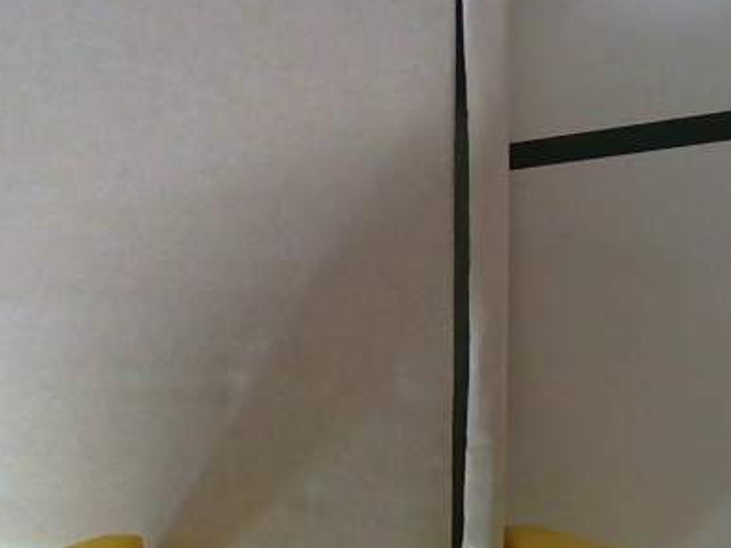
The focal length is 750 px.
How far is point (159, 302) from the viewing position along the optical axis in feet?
0.36

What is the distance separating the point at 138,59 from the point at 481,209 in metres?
0.07

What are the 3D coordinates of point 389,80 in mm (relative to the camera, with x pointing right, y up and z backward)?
(3, 29, -111)

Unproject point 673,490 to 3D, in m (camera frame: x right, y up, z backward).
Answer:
(0.043, -0.030, -0.106)

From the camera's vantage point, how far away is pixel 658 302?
10.7 cm

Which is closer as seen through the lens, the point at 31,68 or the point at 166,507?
the point at 166,507

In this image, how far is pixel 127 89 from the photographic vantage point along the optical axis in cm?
12.4

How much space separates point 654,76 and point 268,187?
0.06 metres

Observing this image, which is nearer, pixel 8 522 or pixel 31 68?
pixel 8 522

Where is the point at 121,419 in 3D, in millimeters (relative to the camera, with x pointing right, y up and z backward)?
(-37, -22, -108)

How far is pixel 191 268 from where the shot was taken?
0.11 meters

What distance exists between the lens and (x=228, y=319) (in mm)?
107

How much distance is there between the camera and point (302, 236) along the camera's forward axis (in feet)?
0.35

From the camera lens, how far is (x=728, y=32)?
0.347 feet

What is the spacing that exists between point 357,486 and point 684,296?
5.2cm

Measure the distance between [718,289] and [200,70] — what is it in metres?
0.08

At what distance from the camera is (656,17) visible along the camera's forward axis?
4.26 inches

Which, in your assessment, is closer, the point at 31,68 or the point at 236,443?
the point at 236,443

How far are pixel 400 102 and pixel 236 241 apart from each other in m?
0.03

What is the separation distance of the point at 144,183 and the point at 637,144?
7.4cm

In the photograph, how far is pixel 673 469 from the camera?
106 millimetres
